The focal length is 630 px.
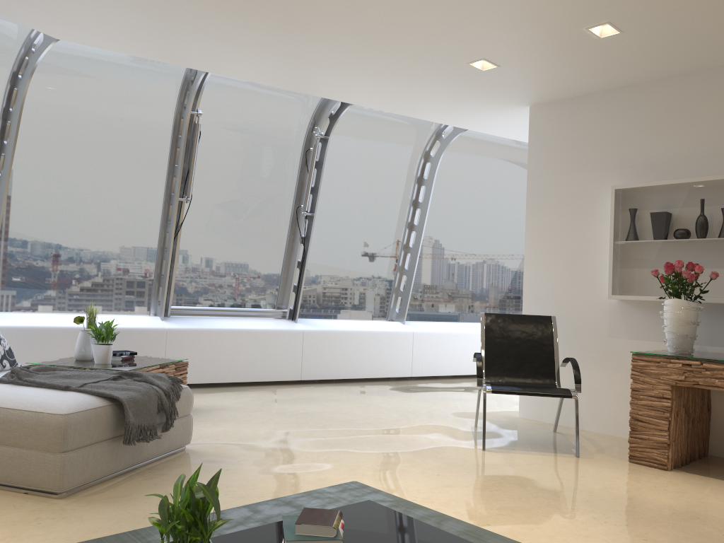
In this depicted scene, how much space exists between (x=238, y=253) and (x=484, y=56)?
3632 millimetres

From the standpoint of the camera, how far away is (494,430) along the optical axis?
511cm

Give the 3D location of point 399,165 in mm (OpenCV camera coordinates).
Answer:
(463, -1327, 7820)

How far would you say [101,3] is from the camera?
4.14 metres

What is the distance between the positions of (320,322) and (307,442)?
10.5ft

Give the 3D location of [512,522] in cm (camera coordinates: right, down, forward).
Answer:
(72, 120, 301)

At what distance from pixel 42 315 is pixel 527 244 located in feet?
15.4

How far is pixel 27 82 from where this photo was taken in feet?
17.9

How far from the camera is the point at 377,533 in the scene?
2.28 m

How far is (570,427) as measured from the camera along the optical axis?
213 inches

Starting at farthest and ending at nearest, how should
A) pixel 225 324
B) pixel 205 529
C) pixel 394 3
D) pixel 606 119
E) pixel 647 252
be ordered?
pixel 225 324
pixel 606 119
pixel 647 252
pixel 394 3
pixel 205 529

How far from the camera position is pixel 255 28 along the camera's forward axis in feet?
14.5

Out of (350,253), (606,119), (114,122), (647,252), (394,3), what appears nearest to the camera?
(394,3)

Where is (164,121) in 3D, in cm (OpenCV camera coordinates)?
(-201, -152, 636)

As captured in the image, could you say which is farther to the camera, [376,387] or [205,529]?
[376,387]

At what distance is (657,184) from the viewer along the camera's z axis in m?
4.83

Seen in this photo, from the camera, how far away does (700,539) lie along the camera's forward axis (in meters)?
2.89

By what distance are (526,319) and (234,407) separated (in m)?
2.68

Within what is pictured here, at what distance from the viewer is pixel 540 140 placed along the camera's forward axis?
228 inches

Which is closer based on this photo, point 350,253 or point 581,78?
point 581,78

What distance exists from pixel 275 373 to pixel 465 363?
2.73m

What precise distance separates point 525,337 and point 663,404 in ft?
4.20
